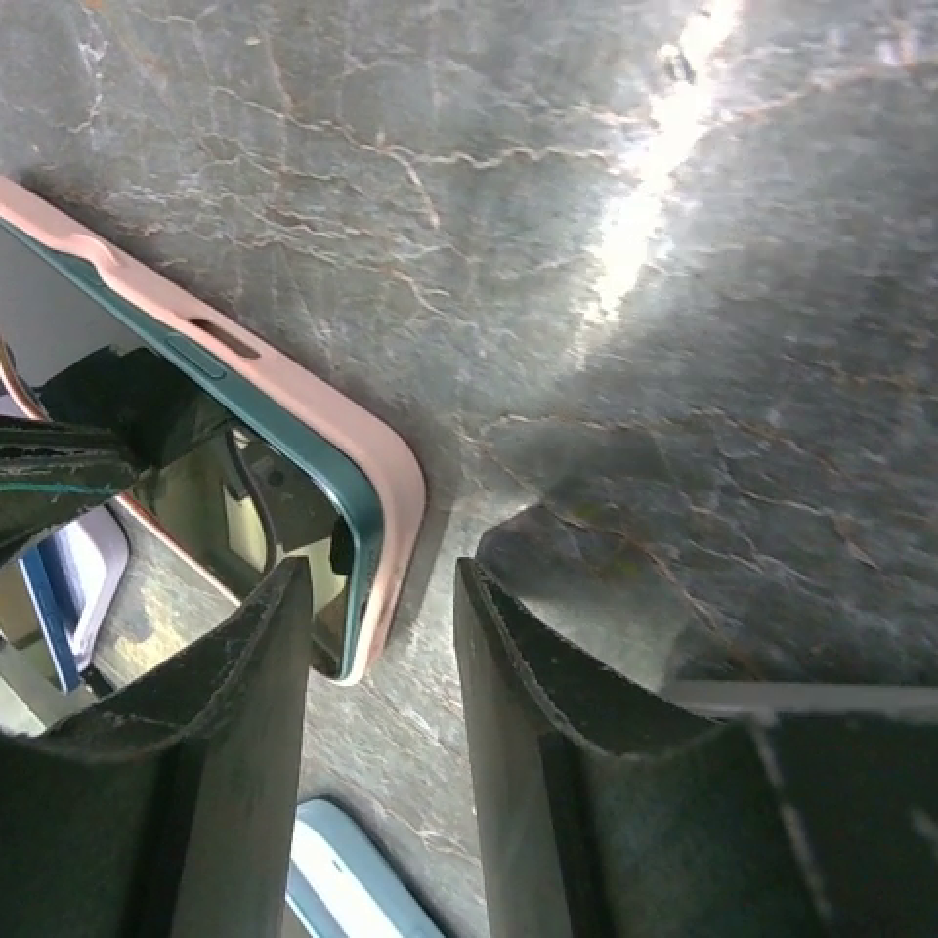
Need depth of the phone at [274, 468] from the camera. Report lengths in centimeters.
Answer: About 15.0 centimeters
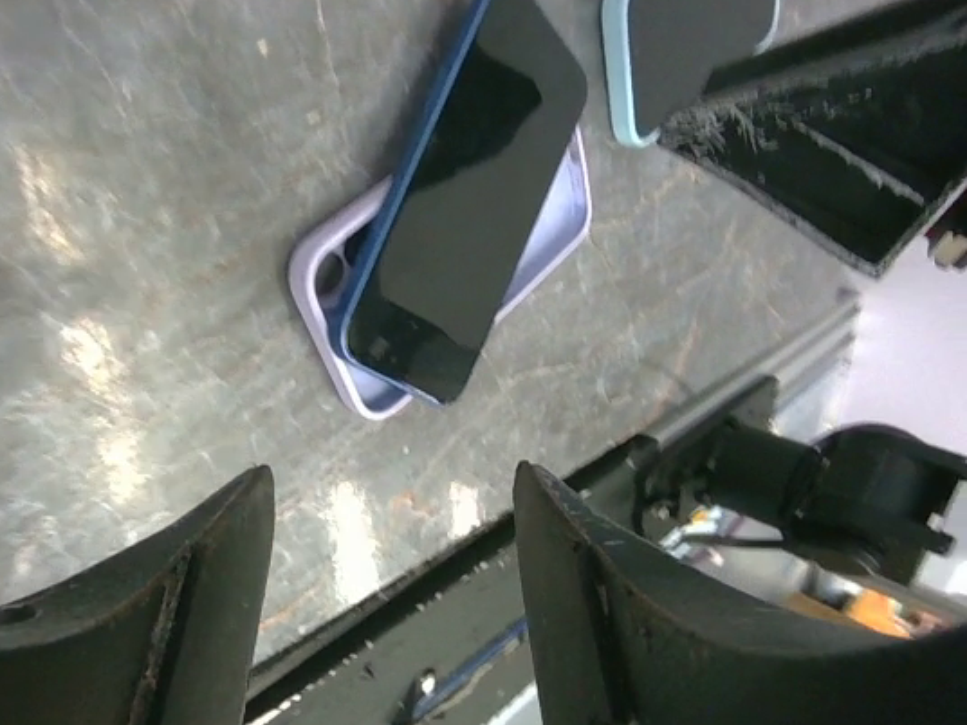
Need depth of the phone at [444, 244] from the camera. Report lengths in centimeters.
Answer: About 25.2 centimeters
